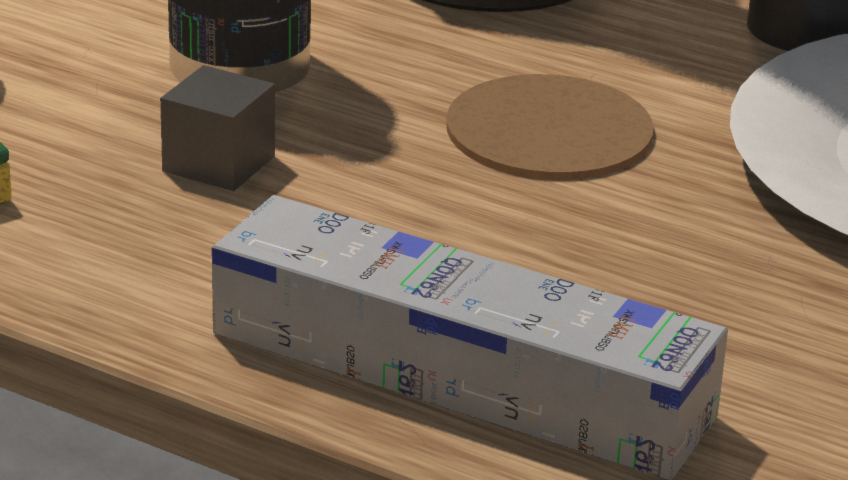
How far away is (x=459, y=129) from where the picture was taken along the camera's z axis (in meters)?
1.07

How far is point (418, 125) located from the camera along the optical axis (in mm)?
1078

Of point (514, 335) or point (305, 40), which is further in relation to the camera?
point (305, 40)

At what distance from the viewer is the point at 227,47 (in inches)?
42.63

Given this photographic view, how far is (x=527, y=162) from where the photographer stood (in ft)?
3.42

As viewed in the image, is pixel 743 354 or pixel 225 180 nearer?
pixel 743 354

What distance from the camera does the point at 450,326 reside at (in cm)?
86.7

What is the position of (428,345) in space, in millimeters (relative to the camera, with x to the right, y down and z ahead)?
(2, 39, 876)

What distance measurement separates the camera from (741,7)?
3.927 ft

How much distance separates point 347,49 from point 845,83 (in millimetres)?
237

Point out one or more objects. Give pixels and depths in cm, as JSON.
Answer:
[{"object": "box", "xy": [471, 334], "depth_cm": 86.4}]

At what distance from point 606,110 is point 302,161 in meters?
0.15

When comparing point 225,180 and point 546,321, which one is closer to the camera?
point 546,321

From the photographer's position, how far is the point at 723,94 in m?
1.11

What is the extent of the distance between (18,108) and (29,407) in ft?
3.12

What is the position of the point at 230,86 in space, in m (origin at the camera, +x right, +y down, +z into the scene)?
(-0.084, -0.067, 1.026)

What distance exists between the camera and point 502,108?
1.09 meters

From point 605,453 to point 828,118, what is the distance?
285 millimetres
